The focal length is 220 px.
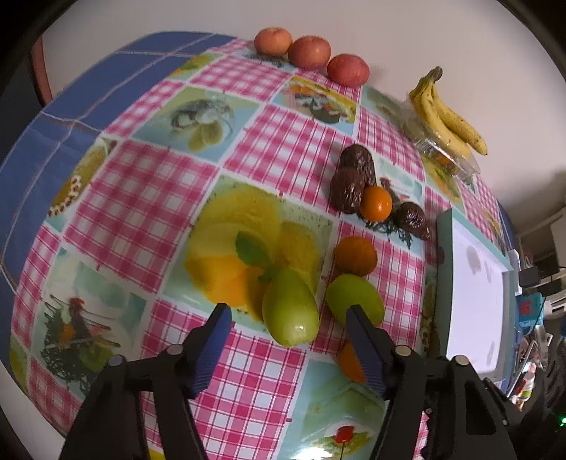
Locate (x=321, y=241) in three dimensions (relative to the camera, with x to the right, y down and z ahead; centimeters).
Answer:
(3.1, -0.7, 19.2)

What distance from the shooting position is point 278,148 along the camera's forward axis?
0.693 feet

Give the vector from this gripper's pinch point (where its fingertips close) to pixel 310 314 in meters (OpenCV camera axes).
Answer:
(0.015, 0.007, 0.004)

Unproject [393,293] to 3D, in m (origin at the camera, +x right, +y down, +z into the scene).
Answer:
(0.108, 0.045, 0.197)

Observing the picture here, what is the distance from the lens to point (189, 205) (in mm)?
167

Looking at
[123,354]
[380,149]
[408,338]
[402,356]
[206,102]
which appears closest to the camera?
[402,356]

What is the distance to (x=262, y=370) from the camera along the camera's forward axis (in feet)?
0.470

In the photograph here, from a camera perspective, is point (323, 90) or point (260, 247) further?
point (323, 90)

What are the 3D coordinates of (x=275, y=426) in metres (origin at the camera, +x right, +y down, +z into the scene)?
(-0.009, 0.139, 0.128)

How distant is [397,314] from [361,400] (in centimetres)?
9.2

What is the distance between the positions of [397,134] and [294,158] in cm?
22.2

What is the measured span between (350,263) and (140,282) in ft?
0.541

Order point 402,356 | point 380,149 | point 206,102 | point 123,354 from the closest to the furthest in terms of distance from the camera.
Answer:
point 402,356 → point 123,354 → point 206,102 → point 380,149

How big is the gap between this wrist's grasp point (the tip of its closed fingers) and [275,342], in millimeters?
43

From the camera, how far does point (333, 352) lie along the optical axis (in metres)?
0.163

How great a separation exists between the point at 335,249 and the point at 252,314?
8.6 cm

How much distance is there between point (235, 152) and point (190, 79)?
17.0 centimetres

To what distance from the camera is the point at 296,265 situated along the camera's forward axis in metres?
0.178

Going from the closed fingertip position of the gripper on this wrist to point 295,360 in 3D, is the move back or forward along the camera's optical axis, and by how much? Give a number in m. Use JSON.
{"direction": "forward", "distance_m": 0.022}

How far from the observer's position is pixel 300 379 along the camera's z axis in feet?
0.484

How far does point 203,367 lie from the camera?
7.1cm

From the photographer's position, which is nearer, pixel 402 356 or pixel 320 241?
pixel 402 356

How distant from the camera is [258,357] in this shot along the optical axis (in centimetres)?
14.6

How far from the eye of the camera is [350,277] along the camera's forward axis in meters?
0.158

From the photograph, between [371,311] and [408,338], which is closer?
[371,311]

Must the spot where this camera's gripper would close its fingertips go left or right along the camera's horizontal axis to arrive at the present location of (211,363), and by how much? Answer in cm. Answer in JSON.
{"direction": "left", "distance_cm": 3.2}

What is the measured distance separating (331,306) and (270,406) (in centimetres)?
9.3
